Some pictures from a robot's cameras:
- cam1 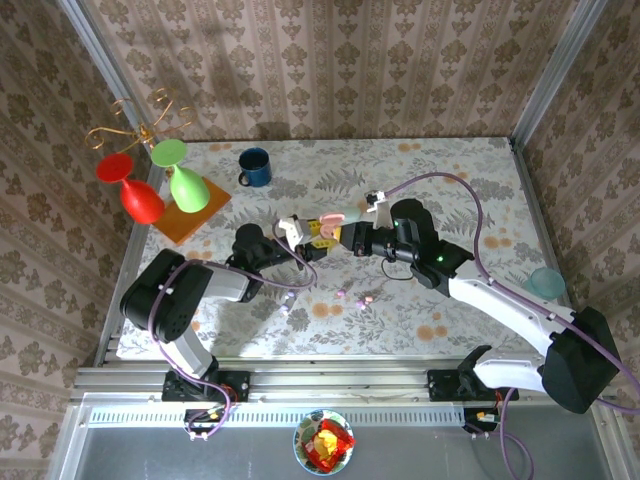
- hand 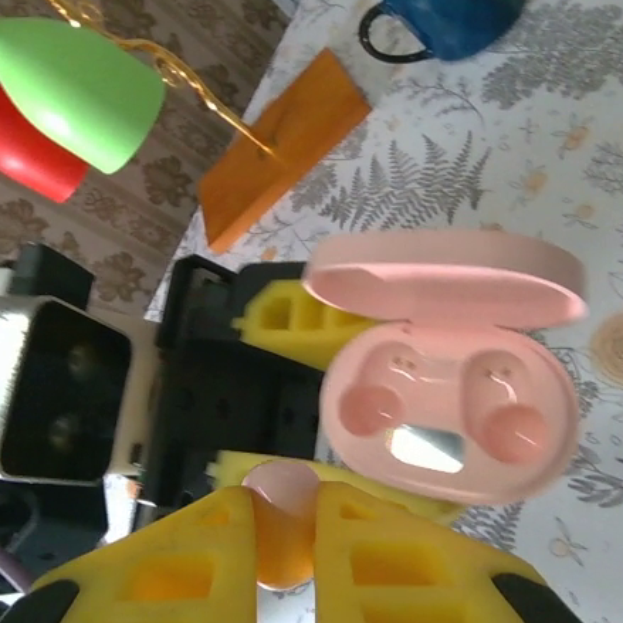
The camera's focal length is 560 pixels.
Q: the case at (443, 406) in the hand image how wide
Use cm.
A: Something like 5.5 cm.
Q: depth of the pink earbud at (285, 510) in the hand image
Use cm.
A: The depth is 8.5 cm.
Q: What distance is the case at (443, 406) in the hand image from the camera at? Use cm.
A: About 12.5 cm from the camera.
